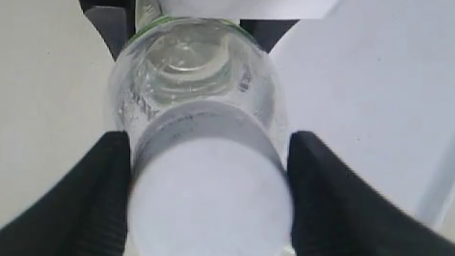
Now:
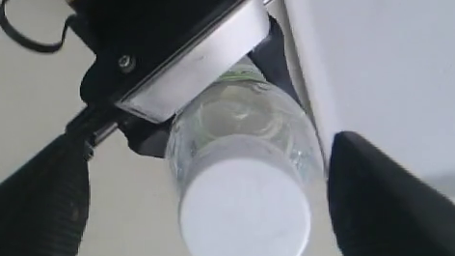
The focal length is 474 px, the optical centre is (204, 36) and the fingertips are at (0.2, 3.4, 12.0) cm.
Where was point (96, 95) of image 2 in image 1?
out of view
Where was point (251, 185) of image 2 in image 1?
[237, 176]
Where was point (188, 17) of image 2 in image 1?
out of view
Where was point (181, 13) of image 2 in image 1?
out of view
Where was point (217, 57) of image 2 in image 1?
[272, 1]
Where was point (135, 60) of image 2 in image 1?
out of view
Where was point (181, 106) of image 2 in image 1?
[194, 18]
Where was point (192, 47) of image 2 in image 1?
out of view
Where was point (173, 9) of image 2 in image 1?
out of view
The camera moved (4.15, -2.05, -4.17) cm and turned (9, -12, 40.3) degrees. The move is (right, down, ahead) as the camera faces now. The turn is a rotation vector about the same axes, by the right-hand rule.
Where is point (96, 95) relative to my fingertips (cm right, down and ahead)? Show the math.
Match in image 1: out of view, so can't triangulate
Depth by eye ≈ 18.8 cm
Right of the camera = (x - centre x) × depth / focal length = (96 - 204) × 18.8 / 474 = -4.3 cm
Down from the camera = (y - centre y) × depth / focal length = (95 - 36) × 18.8 / 474 = 2.3 cm
Offset = (right, down, depth) - fingertips = (-4.3, 2.3, 18.8) - (0.2, 3.4, 12.0) = (-4.5, -1.1, 6.8) cm
Between the fingers? no
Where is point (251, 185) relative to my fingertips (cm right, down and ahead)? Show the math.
Match in image 1: (237, 176)
Lens distortion: small
Corrected for the turn = (237, 176) rotated by (-9, 12, -40.3) degrees = (458, 168)
Shift in x = 458 - 251 = 207 px
Pixels from centre = 458 - 204 = 254 px
Depth = (focal length × move right - pixels from centre × move ahead) / shift = (474 × 4.15 - 254 × (-4.17)) / 207 = (1967.1 - (-1059.18)) / 207 = 3026.28 / 207 = 14.6 cm
Right of the camera = (x - centre x) × depth / focal length = (251 - 204) × 14.6 / 474 = 1.4 cm
Down from the camera = (y - centre y) × depth / focal length = (185 - 36) × 14.6 / 474 = 4.6 cm
Offset = (right, down, depth) - fingertips = (1.4, 4.6, 14.6) - (0.2, 3.4, 12.0) = (1.2, 1.2, 2.6) cm
Between the fingers? no
